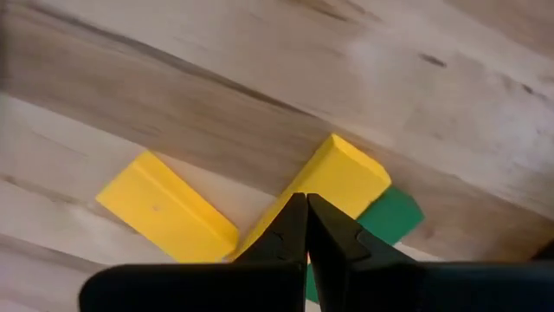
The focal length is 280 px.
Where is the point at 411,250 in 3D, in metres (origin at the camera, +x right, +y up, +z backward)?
(0.067, -0.049, -0.146)

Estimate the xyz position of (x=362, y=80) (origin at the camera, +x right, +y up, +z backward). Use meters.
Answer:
(0.030, 0.029, -0.107)

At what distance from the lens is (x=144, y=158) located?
4.78 inches

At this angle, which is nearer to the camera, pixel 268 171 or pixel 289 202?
pixel 289 202

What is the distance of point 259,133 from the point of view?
0.391 feet

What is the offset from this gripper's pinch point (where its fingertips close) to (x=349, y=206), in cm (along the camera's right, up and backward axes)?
(1.7, -0.3, -0.9)

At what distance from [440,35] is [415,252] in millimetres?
106

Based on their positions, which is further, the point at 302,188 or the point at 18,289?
the point at 18,289

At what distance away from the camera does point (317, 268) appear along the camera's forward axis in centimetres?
8.5

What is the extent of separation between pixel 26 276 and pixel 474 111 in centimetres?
25.7

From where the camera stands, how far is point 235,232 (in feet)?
0.461

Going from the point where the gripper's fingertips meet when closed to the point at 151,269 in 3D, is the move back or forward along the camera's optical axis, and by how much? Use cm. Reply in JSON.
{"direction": "back", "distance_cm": 7.4}

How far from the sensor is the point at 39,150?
128 millimetres

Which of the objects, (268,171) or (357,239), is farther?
(268,171)

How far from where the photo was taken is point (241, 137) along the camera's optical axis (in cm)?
12.0

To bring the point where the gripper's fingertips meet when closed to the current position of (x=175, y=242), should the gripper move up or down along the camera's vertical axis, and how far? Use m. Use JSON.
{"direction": "down", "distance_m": 0.021}

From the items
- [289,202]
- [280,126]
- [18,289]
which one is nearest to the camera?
[289,202]

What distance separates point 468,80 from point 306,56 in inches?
2.42

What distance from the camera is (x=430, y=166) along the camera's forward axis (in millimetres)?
123

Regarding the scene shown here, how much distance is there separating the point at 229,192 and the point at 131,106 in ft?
0.185

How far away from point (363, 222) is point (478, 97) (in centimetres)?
6.7

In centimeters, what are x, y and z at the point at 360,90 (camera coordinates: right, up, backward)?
(3.0, 2.6, -10.9)

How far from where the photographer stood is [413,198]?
131 millimetres

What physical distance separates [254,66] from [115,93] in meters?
0.058

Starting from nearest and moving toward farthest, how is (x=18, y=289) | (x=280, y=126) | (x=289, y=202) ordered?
(x=289, y=202), (x=280, y=126), (x=18, y=289)

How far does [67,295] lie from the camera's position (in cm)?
17.8

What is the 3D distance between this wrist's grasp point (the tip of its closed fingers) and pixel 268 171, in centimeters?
2.8
